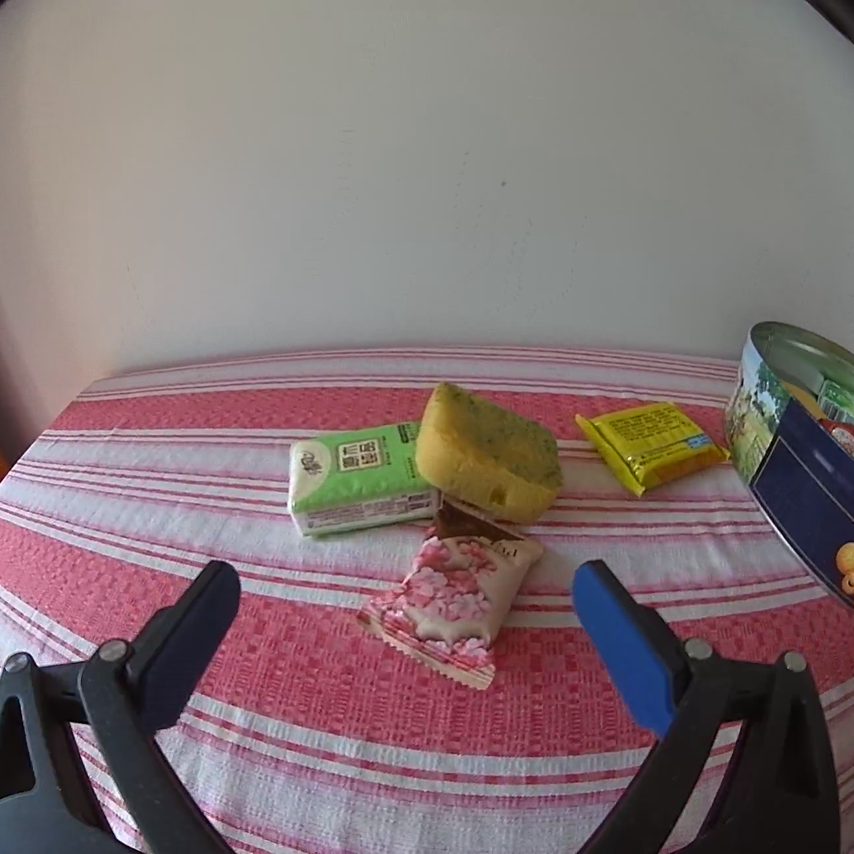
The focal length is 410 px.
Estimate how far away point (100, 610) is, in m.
0.152
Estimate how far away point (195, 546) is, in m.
0.186
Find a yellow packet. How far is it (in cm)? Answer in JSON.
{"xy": [652, 442], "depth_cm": 19.4}
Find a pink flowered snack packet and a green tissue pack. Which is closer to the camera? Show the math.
Pink flowered snack packet: at (456, 604), depth ~ 13.3 cm
Green tissue pack: at (357, 475), depth ~ 18.2 cm
Compare the depths: 13.3 < 18.2
Closer: pink flowered snack packet
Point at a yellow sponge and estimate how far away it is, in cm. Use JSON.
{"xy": [487, 454], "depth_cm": 16.5}
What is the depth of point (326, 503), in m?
0.177
